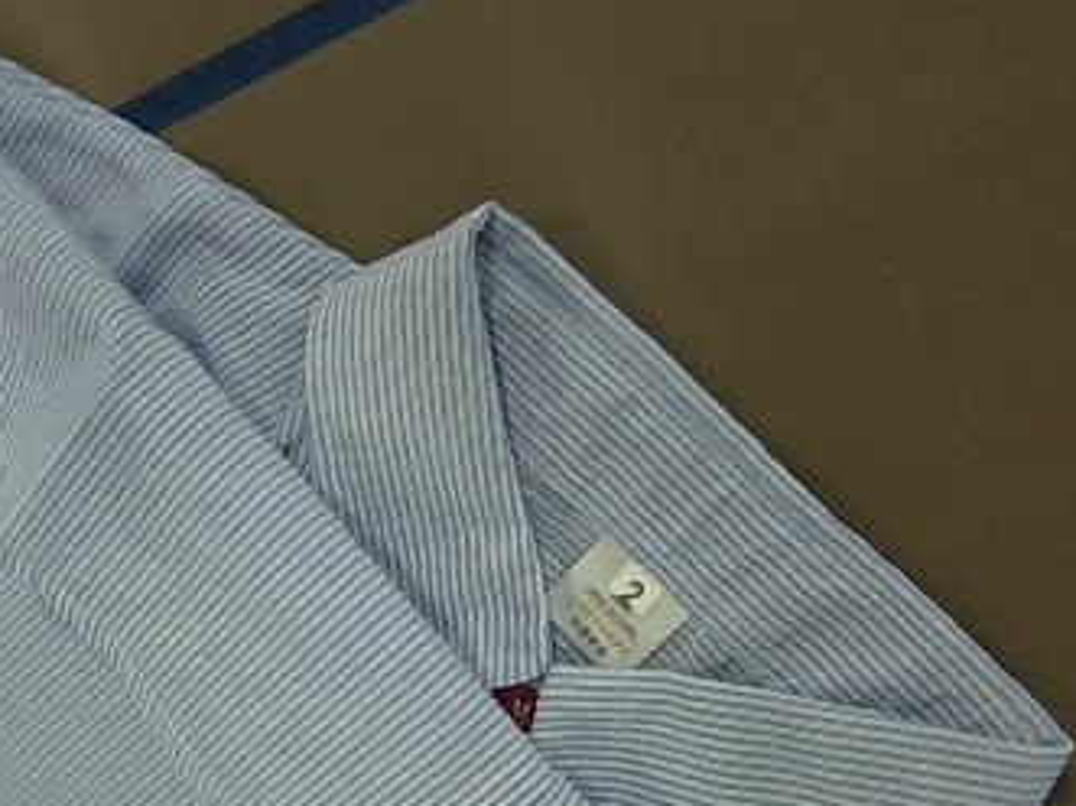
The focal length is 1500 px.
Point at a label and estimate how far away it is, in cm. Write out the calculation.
Pixel: (609, 602)
Endpoints: (572, 567), (653, 648)
Span in the image = √((653 − 572)² + (648 − 567)²) = 115 px
Physical span ≈ 2.4 cm
Distance = focal length × physical span / span in the image = 1500 × 2.4 / 115 = 31.3 cm
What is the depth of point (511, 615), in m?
0.328
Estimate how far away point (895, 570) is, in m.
0.304
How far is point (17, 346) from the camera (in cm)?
35.4
